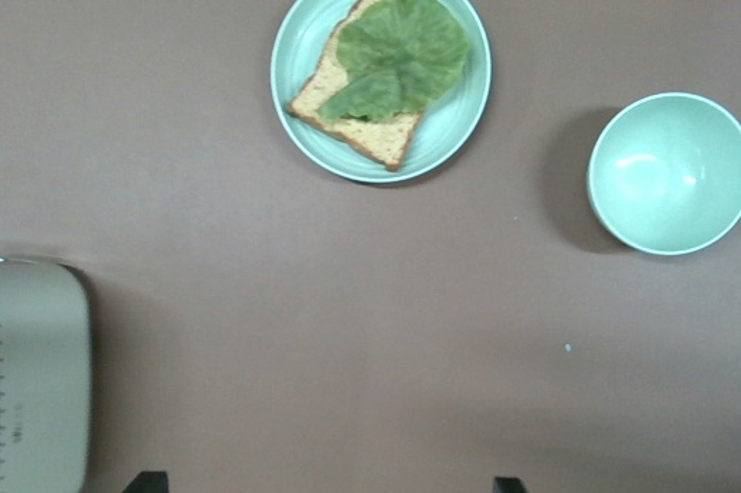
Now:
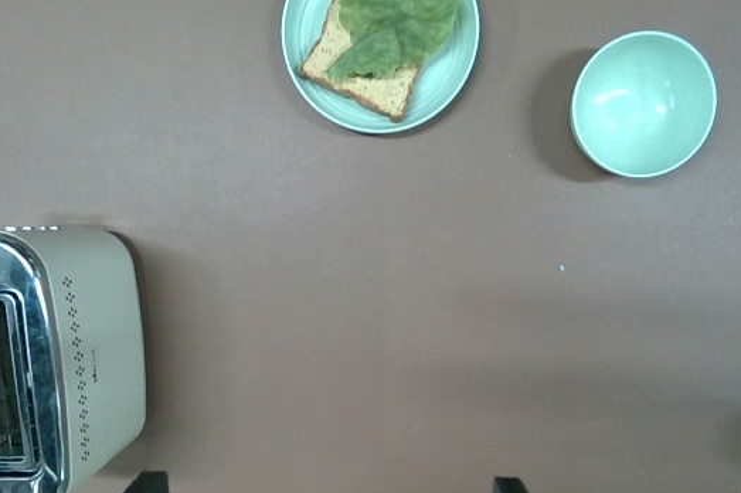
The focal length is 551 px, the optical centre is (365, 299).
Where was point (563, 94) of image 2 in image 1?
[580, 154]
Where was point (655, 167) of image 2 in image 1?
[680, 245]
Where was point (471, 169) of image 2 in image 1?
[472, 229]
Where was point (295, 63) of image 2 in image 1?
[284, 98]
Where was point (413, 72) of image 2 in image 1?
[413, 119]
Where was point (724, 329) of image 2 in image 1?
out of view
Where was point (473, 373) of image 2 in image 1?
[460, 459]
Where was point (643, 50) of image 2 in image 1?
[673, 113]
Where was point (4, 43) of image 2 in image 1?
out of view
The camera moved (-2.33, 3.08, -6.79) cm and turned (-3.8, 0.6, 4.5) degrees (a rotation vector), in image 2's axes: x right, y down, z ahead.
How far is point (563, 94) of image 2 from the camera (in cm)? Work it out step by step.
Match in image 1: (580, 154)
Lens distortion: small
With the camera's turn undone = (580, 154) rotated by (3.8, -0.6, -4.5) degrees = (564, 98)
Parallax in y = 98 − 94 = 4 px, too small to triangulate
Depth ≈ 56.7 cm
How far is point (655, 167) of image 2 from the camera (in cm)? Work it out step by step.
Match in image 1: (680, 245)
Lens distortion: small
With the camera's turn undone = (680, 245) rotated by (3.8, -0.6, -4.5) degrees = (669, 184)
Parallax in y = 184 − 167 = 17 px
Pixels from centre = 184 − 299 = -115 px
Depth = (focal length × move down − pixels from centre × move ahead) / parallax = (551 × 3.08 − (-115) × (-6.79)) / 17 = (1697.08 − 780.85) / 17 = 916.23 / 17 = 53.9 cm
